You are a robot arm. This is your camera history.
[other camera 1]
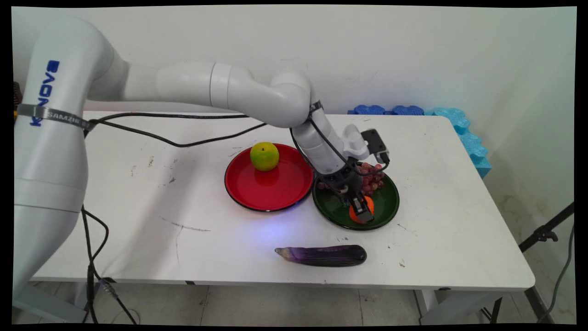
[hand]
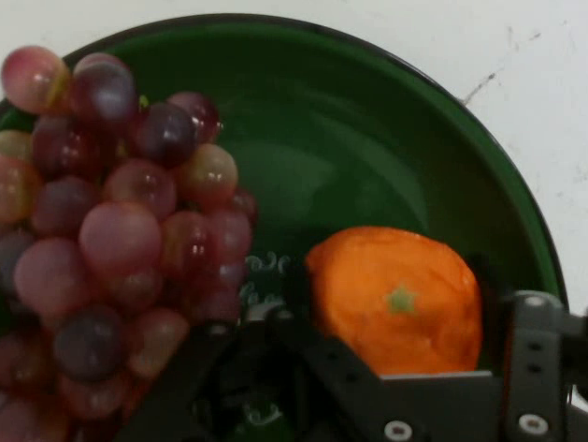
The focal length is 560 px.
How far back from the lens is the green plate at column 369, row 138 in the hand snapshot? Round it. About 22 centimetres from the camera.
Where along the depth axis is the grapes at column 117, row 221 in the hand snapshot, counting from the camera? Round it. It's roughly 15 centimetres from the lens.
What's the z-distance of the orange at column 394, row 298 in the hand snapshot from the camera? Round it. 16 centimetres from the camera.
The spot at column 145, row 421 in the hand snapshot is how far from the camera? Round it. Approximately 10 centimetres.
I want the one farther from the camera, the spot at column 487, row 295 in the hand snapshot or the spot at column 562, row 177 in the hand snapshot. The spot at column 562, row 177 in the hand snapshot is the farther one.
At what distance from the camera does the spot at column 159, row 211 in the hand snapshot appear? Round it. 16 centimetres or so.
